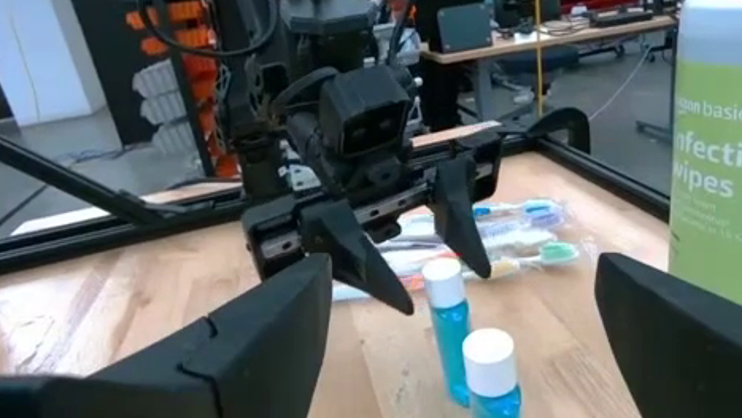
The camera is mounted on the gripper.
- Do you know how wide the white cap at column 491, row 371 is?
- 2.1 cm
